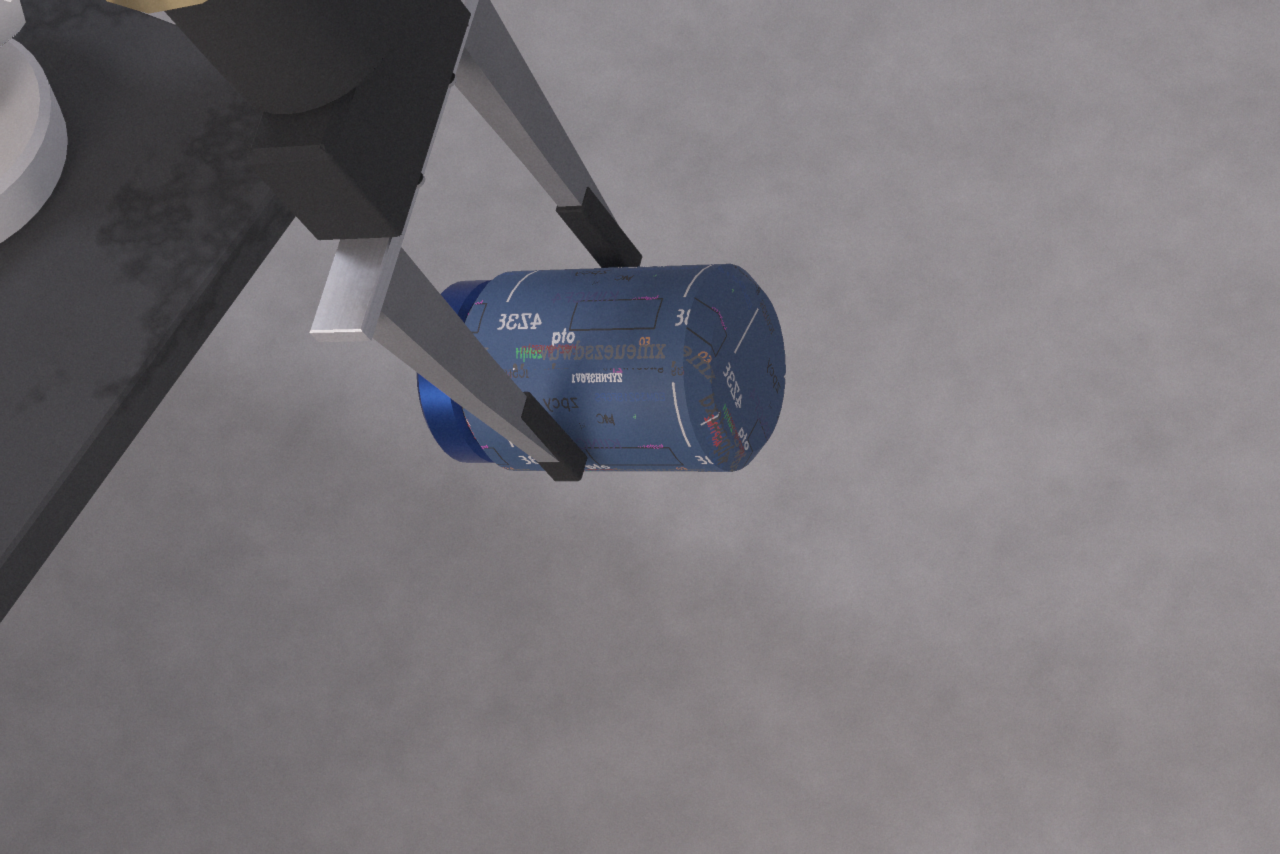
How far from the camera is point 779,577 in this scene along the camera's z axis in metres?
2.015

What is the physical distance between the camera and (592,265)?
2.176 m

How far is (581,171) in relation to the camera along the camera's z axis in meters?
0.922

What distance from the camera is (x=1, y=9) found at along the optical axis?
129.0cm

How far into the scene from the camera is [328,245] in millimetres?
2215

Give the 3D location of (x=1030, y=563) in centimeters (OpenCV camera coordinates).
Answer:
(26.1, 9.1, 199.8)

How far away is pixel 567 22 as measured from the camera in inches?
90.75

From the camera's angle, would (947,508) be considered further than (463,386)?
Yes

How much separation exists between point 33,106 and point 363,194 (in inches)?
23.44

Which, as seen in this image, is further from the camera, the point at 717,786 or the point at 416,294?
the point at 717,786

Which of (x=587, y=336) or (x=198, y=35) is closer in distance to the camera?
(x=198, y=35)

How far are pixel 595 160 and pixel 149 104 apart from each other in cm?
86.0

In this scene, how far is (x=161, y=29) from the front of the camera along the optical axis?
141.7cm

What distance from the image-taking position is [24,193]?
1345 millimetres

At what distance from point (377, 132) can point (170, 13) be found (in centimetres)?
6.8

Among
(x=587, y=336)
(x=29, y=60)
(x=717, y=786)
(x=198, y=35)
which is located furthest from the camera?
(x=717, y=786)

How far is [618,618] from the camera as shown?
2012 mm

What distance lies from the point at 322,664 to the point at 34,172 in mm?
731

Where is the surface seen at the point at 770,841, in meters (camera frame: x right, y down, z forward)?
(0.084, 0.265, 1.910)

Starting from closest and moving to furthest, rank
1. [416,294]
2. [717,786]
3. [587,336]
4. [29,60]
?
[416,294] < [587,336] < [29,60] < [717,786]

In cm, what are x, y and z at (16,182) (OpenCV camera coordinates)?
(-27.9, -11.0, 133.7)

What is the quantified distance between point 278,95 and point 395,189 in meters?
0.045

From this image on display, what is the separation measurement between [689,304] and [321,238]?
0.126 meters
